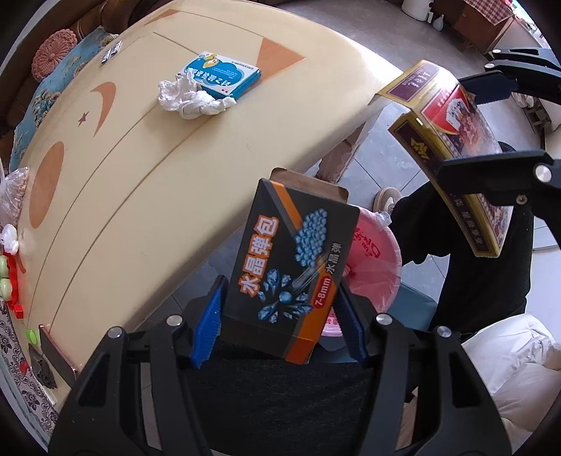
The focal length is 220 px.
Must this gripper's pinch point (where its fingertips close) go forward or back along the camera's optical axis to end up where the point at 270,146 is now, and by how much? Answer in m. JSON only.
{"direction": "forward", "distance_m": 0.090}

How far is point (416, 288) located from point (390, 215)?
0.963ft

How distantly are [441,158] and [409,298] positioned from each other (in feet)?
1.520

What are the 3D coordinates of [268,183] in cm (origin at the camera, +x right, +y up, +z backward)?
(-0.6, 2.0, -9.9)

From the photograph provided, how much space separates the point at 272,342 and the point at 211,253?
0.490ft

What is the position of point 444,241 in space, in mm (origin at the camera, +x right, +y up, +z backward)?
(341, -34, -356)

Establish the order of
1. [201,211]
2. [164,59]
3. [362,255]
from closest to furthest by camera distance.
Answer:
[201,211] → [164,59] → [362,255]

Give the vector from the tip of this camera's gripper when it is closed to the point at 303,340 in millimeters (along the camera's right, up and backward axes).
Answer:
(12, -21, 35)

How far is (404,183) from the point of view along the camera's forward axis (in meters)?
0.672

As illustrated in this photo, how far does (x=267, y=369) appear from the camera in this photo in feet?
0.803

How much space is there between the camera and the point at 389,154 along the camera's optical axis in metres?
0.690

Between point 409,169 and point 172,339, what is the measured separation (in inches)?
33.02

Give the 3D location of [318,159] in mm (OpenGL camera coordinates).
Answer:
(43, 76, -237)

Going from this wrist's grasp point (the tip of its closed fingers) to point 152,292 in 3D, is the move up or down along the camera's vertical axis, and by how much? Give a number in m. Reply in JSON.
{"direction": "down", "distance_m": 0.040}

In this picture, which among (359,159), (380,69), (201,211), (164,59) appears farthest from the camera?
(359,159)

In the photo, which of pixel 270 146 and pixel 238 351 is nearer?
pixel 270 146

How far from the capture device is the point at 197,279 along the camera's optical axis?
2.166 ft

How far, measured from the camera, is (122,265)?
0.681ft

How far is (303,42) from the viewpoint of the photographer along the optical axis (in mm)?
249

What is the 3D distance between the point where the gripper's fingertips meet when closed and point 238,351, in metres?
0.209

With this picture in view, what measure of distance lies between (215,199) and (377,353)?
7.74 inches

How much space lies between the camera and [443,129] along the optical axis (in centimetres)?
6.6

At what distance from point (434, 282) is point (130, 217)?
86.6cm

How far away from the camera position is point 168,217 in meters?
0.213

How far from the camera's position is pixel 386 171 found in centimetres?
68.0

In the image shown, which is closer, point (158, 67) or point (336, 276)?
point (336, 276)

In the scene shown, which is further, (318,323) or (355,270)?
(355,270)
